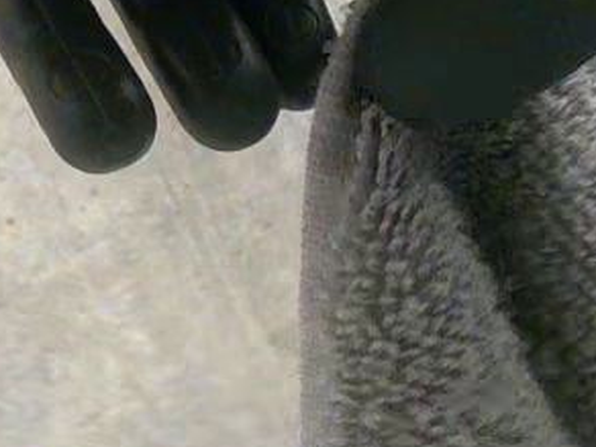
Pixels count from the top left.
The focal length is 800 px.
### How far from the camera would you say the spot at pixel (247, 364) is? A rough figure will do. Write numbers in words.
Twenty-nine inches

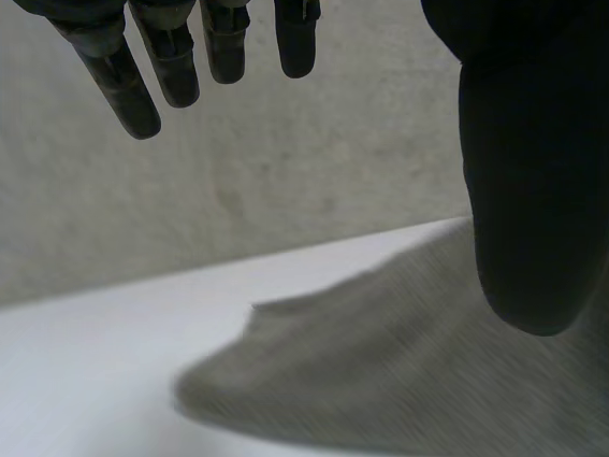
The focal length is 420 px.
### How far from the camera would you say the spot at pixel (72, 361) is? A rough figure will do. Write numbers in words.
Nineteen inches

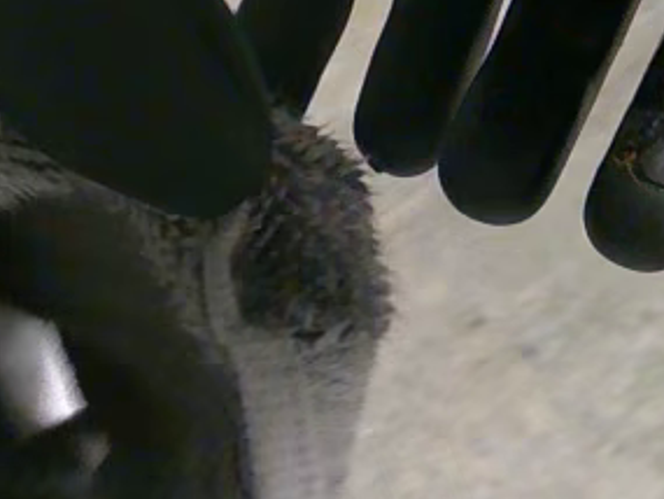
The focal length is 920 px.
### How far from the camera would you say the spot at pixel (574, 311) is? A rough figure will do. Write numbers in words.
Twenty-three inches

